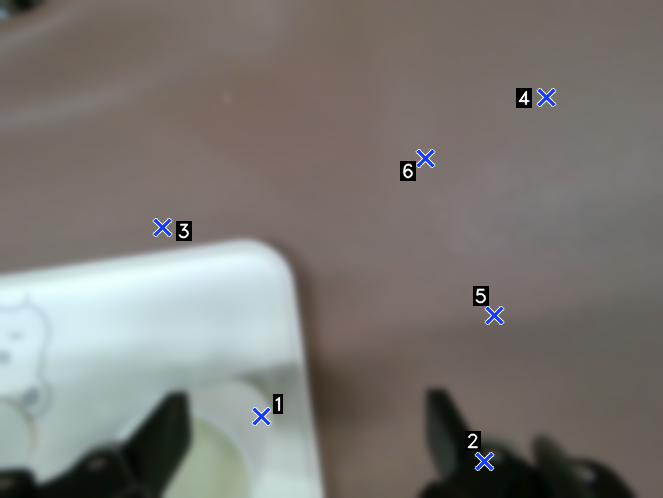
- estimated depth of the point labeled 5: 10 inches
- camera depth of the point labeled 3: 11 inches
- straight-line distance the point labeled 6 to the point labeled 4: 3 inches
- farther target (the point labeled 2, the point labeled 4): the point labeled 4
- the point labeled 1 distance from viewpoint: 10 inches
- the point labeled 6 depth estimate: 10 inches
